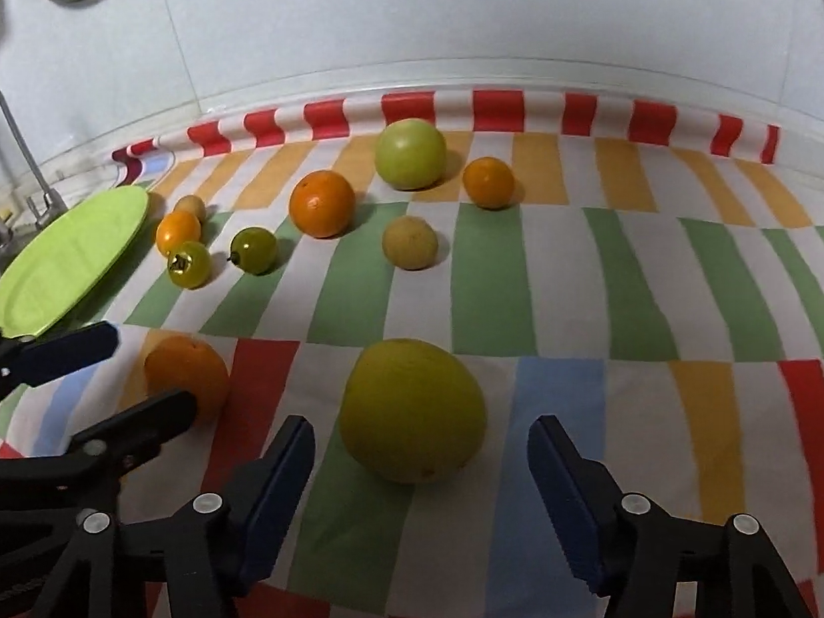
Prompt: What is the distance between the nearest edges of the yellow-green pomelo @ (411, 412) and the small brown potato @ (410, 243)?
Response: 79 mm

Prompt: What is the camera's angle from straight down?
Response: 42 deg

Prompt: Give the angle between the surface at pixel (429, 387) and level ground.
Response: 19 deg

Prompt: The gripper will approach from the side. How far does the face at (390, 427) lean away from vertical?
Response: 54 deg

